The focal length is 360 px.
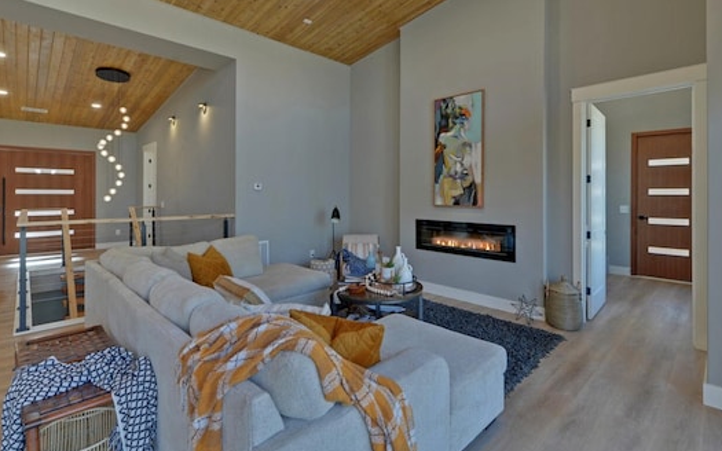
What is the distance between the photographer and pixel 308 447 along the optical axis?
3.63ft

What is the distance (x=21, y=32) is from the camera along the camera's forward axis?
439 centimetres

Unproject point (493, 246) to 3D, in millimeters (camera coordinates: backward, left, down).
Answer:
(-4247, -1554, 241)

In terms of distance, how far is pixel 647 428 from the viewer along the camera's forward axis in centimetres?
210

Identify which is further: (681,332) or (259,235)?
(259,235)

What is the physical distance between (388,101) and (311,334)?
4850 mm

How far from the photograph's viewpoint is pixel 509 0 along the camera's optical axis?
12.8 feet

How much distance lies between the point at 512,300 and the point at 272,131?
151 inches

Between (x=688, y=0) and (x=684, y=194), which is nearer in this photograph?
(x=688, y=0)

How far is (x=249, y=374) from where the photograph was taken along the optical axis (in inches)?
46.3

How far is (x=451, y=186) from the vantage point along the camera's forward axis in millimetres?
4538

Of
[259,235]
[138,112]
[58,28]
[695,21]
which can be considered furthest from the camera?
[138,112]

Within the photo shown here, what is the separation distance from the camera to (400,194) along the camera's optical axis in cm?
516

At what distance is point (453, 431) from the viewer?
1.76 metres

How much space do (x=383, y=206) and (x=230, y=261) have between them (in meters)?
2.60

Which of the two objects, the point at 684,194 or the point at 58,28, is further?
the point at 684,194

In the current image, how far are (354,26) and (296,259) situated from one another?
3435mm

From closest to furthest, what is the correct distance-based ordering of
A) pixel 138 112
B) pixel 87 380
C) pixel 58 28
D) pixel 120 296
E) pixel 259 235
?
pixel 87 380 < pixel 120 296 < pixel 58 28 < pixel 259 235 < pixel 138 112

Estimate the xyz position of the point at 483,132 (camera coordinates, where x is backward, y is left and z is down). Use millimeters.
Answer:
(-4195, -1445, -1101)

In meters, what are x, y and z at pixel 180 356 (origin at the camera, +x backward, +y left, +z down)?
(-1.38, 0.66, 0.48)

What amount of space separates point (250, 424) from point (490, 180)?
149 inches

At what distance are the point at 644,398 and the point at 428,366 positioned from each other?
1871mm

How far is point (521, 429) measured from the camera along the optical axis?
2.11 metres
